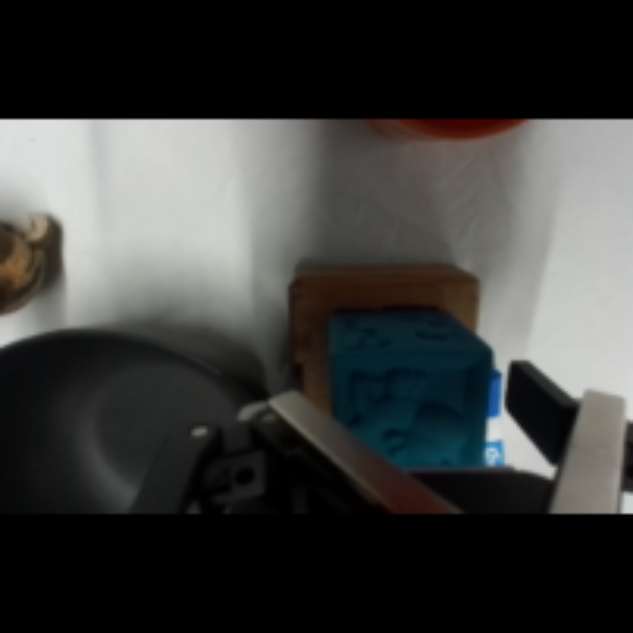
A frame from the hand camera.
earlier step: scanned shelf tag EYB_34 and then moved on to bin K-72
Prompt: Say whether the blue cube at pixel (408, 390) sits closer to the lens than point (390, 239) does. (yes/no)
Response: yes

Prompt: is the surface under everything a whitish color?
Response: yes, the surface is whitish.

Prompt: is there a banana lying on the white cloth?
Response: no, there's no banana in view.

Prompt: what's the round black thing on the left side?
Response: a black bowl or pan

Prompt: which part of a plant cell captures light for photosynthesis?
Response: the chloroplast

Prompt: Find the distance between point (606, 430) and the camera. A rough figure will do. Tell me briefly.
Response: Close to 88 mm.

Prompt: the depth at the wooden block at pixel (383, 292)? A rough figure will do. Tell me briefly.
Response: The wooden block at pixel (383, 292) sits about 172 mm away.

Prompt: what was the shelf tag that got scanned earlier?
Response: EYB_34

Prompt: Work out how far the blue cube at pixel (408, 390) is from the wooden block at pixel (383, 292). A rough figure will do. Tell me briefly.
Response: ~53 mm

